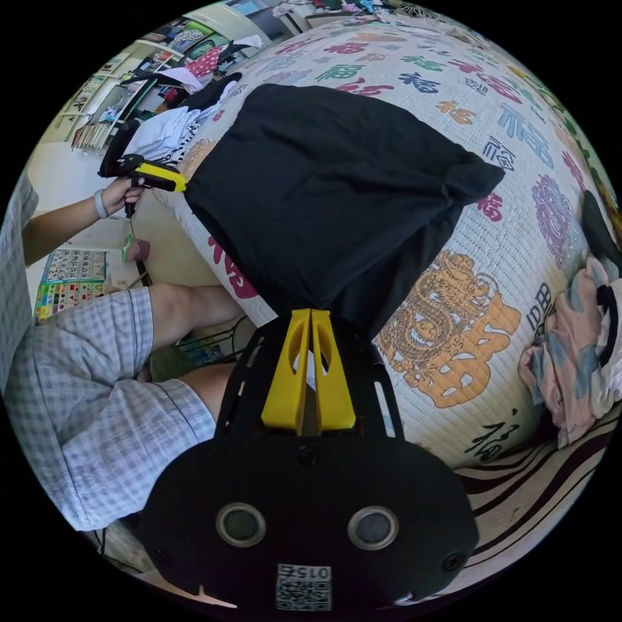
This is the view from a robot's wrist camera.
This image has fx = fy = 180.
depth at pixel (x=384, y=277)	17.7 centimetres.
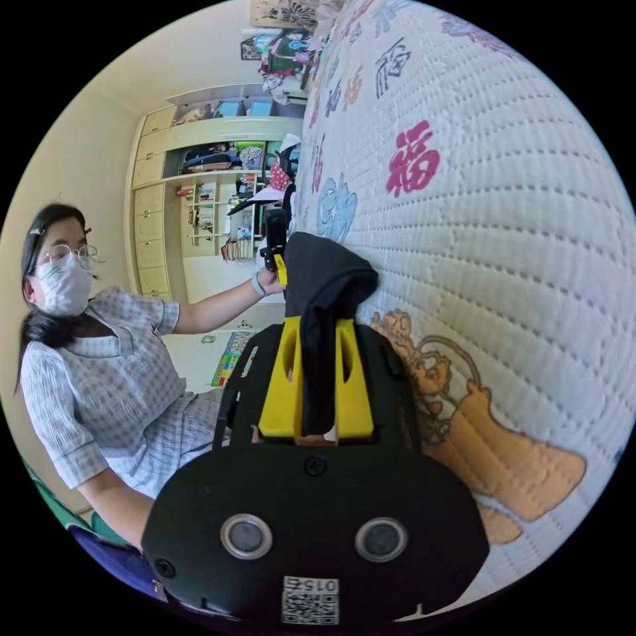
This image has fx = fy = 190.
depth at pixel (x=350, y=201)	14.3 centimetres.
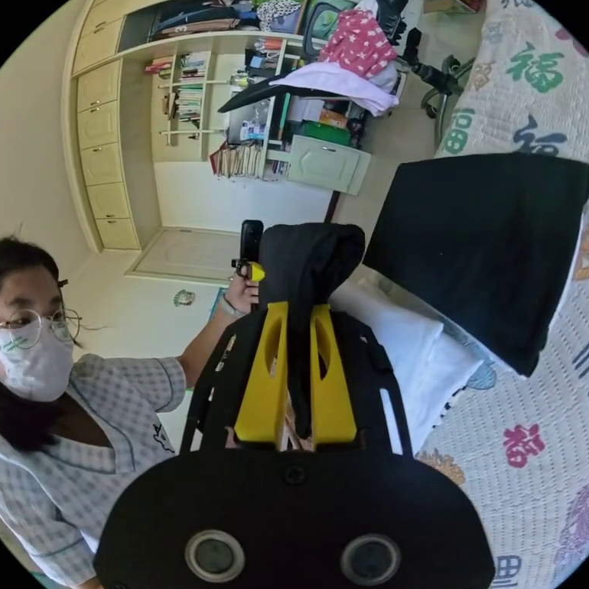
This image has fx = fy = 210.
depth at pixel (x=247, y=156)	138.9 centimetres.
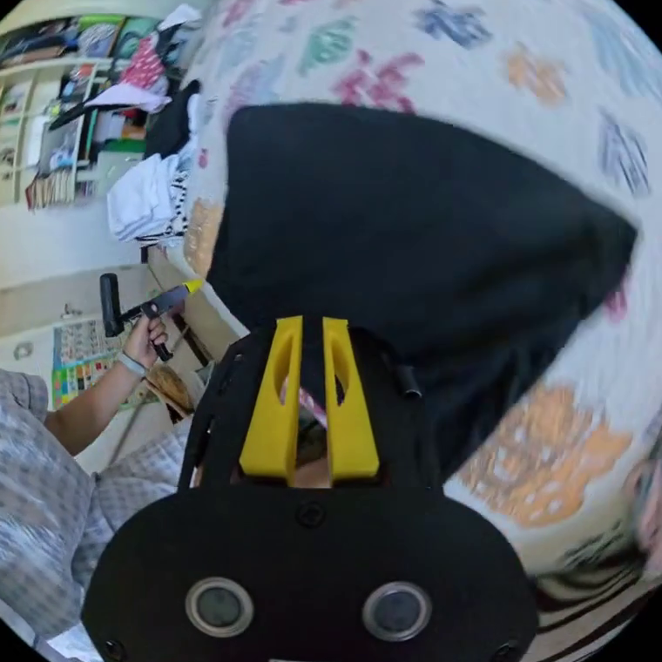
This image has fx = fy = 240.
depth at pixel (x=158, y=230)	45.0 centimetres.
